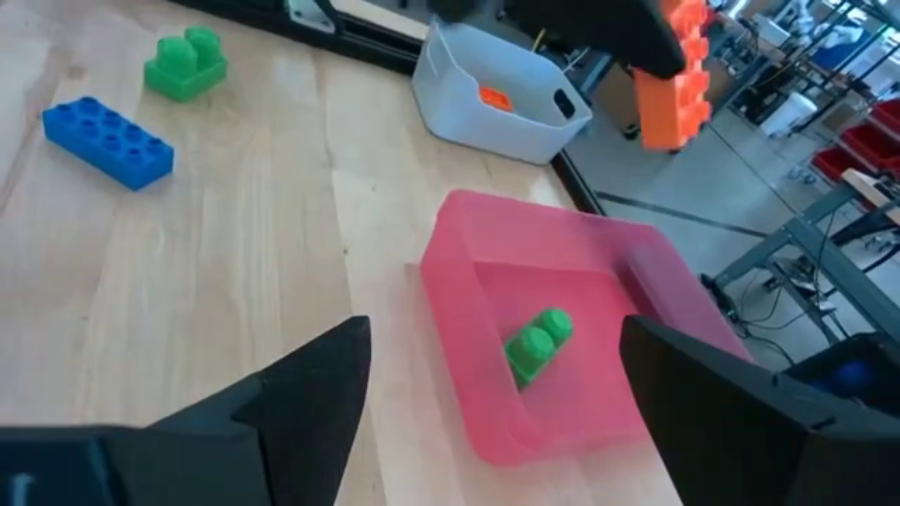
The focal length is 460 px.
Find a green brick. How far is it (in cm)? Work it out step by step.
Position in the image: (186, 69)
Edge pixels: (144, 81), (220, 51)
Apparent size = √((220 − 144)² + (81 − 51)²) = 82 px
Real size ≈ 5.9 cm
Depth = focal length × real size ÷ apparent size = 460 × 5.9 ÷ 82 = 33.1 cm
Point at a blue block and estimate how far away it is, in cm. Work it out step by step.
Position in the image: (104, 139)
Edge pixels: (93, 164), (121, 118)
Apparent size = √((121 − 93)² + (164 − 118)²) = 54 px
Real size ≈ 3.3 cm
Depth = focal length × real size ÷ apparent size = 460 × 3.3 ÷ 54 = 28.1 cm
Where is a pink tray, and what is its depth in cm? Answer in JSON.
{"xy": [521, 259], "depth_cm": 39.9}
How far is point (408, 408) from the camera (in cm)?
26.9
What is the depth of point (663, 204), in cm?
268.2
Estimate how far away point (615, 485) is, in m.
0.299
